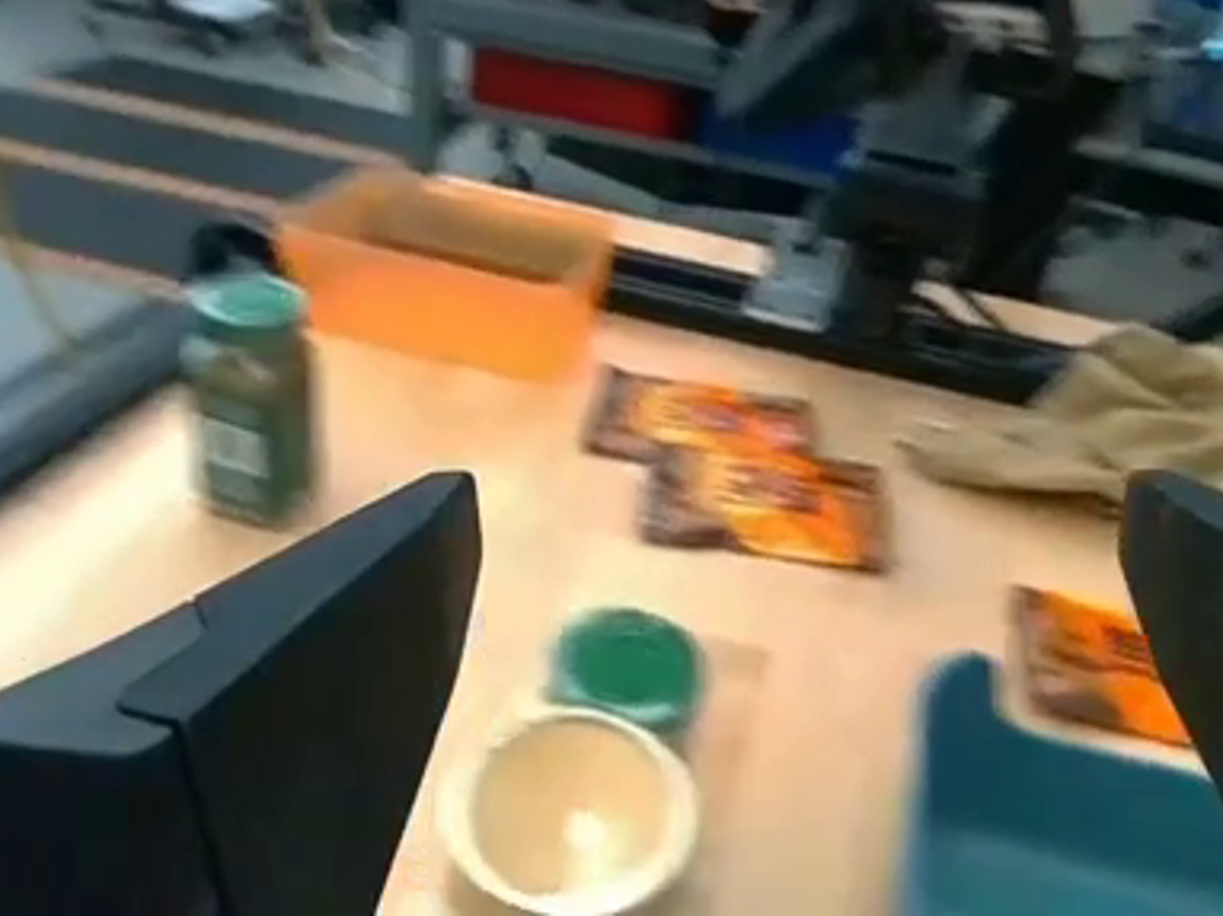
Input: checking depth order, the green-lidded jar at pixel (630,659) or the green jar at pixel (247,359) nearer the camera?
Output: The green-lidded jar.
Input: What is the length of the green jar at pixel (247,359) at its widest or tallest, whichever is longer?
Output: About 4.5 inches.
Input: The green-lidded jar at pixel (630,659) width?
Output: About 1.7 inches.
